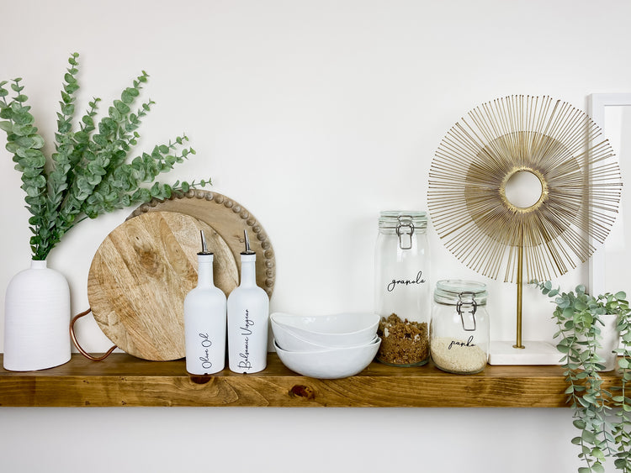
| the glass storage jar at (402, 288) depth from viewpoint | 107.8 cm. |
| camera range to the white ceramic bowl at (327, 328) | 109.3 cm. |
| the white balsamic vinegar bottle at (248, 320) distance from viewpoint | 101.2 cm. |
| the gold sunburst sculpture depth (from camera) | 106.7 cm. |
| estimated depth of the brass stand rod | 106.7 cm. |
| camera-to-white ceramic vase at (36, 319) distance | 104.7 cm. |
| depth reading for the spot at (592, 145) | 108.6 cm. |
